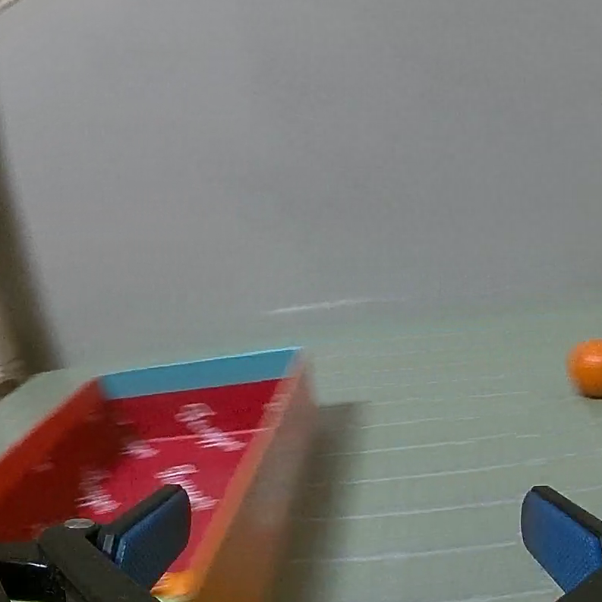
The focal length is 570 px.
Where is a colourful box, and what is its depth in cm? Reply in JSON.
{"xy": [225, 429], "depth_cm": 40.8}
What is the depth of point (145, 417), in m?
0.413
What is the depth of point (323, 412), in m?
0.426
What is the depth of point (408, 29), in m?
0.542
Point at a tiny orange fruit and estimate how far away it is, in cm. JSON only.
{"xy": [596, 364], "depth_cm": 34.7}
